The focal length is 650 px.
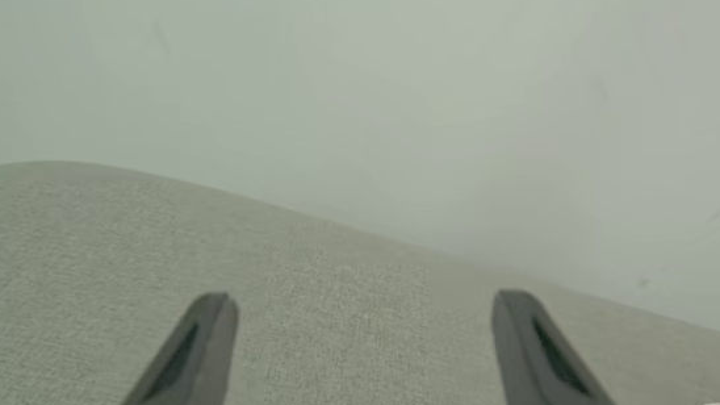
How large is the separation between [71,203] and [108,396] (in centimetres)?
16.7

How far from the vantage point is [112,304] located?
0.936ft

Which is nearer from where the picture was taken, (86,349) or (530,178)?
(86,349)

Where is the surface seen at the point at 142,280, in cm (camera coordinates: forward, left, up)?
(30.7, 10.4, -3.7)

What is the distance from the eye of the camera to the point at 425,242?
706 millimetres

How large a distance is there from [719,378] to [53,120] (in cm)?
64.4

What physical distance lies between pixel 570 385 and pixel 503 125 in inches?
22.70

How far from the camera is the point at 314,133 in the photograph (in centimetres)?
66.2

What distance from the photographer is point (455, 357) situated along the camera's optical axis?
305 mm

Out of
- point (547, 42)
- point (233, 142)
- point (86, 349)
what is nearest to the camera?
point (86, 349)

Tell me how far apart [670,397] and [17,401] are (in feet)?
0.950

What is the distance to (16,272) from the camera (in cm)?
29.7

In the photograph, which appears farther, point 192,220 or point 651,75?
point 651,75

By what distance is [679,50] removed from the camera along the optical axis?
1.956ft

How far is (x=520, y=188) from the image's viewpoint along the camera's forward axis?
669mm

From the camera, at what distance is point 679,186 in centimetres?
65.4

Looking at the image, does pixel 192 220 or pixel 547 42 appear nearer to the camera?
pixel 192 220

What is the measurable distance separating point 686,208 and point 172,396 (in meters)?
0.680

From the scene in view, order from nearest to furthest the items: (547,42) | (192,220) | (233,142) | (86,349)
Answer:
1. (86,349)
2. (192,220)
3. (547,42)
4. (233,142)

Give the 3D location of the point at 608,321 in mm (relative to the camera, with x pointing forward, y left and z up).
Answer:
(387, -146, -70)

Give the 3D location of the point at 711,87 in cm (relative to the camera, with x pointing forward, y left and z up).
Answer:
(60.8, -32.4, 10.6)

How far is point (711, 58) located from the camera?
596mm

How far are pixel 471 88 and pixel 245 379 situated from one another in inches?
17.23
